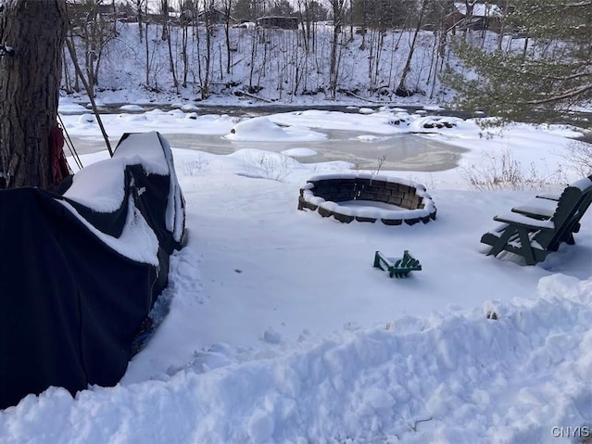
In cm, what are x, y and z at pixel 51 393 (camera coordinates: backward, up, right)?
(-216, -78, -112)

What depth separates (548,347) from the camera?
123 inches

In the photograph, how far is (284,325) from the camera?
3.55 metres

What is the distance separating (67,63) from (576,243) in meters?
34.4

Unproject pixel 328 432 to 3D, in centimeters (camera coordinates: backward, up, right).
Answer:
(-240, -107, 16)

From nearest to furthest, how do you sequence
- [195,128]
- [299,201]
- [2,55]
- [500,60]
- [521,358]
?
[521,358]
[2,55]
[299,201]
[500,60]
[195,128]

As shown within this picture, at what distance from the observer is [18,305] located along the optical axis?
2.07 metres

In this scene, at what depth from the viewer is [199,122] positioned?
72.9ft

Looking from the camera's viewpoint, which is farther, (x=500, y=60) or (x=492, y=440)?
(x=500, y=60)

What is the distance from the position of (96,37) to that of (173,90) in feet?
28.7

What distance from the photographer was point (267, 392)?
8.24ft

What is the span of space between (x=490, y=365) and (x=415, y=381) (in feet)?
1.93

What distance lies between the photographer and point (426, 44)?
39229 millimetres

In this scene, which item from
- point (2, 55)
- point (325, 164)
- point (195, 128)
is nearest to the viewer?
point (2, 55)

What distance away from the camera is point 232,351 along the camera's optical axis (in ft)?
10.1

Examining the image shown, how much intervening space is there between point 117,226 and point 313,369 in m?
1.49

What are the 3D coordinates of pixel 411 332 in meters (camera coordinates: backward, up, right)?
(-3.10, -0.72, 0.76)

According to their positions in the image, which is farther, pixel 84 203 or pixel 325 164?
pixel 325 164

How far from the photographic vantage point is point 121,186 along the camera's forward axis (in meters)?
3.27

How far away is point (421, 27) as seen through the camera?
39.8 metres

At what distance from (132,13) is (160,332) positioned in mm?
44181

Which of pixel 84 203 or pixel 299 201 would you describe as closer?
pixel 84 203

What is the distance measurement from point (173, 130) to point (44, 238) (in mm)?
18771
